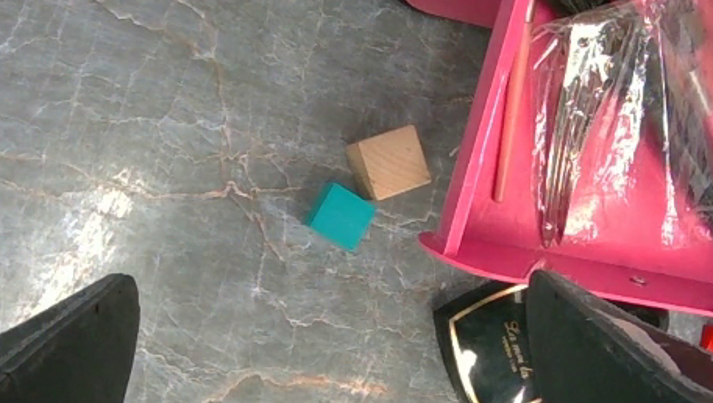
**Am I right that the spot at pixel (170,227) is closer to the camera than the spot at pixel (542,292), or not?
A) No
B) Yes**
A

**Am I right that the spot at pixel (590,167) is closer to the camera than the spot at pixel (264,142), or not?
A) No
B) Yes**
B

**The spot at pixel (451,8) is less than 26 centimetres from camera, true?
A) No
B) Yes**
A

**Estimate how far from the lens the spot at pixel (231,335) is.
A) 187 centimetres
B) 60 centimetres
C) 106 centimetres
D) 34 centimetres**
D

**How far is the spot at pixel (205,263) away from the spot at pixel (264,142)?
A) 7 centimetres
B) 14 centimetres**
A

**Depth estimate for the spot at pixel (205,263), please.
A) 33 centimetres
B) 48 centimetres**
A

**Estimate the true distance between the spot at pixel (231,335) and the spot at pixel (542,292).
A) 7 centimetres
B) 23 centimetres
C) 13 centimetres**
B

